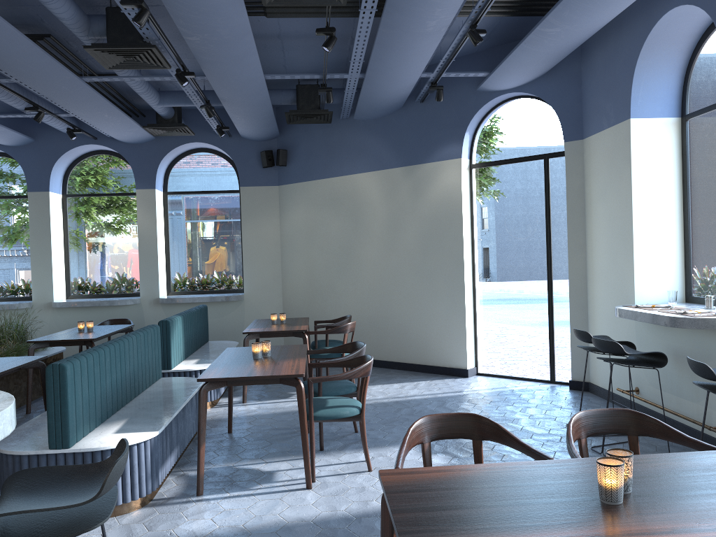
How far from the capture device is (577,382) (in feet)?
21.9

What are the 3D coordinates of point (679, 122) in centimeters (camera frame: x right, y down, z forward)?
(292, -132, 562)

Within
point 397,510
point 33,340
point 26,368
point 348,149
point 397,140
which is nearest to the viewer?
point 397,510

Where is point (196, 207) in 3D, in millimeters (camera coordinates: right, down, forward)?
(-2642, -999, 10121)

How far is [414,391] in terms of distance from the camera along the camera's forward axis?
688 cm

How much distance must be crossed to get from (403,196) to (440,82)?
58.4 inches

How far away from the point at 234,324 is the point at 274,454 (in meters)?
5.08

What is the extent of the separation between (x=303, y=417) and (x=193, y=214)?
674 cm

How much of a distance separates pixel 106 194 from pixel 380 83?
5.45 metres

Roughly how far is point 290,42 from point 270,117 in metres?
1.64

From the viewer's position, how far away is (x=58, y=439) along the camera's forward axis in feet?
11.8

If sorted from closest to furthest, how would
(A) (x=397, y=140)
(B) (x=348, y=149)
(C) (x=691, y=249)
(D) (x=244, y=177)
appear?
(C) (x=691, y=249) → (A) (x=397, y=140) → (B) (x=348, y=149) → (D) (x=244, y=177)

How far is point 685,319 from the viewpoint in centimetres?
444

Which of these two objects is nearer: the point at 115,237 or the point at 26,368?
the point at 26,368

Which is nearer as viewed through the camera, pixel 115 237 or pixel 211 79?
pixel 211 79

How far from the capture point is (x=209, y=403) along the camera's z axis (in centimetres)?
642

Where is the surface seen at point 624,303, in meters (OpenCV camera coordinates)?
(2.50, 0.33, 5.82)

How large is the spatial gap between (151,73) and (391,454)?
5664mm

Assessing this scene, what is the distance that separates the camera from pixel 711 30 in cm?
516

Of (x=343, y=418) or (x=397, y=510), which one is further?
(x=343, y=418)

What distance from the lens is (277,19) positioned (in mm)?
6154

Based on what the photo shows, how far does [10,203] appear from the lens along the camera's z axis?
9.91 meters

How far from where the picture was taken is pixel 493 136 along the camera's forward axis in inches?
294
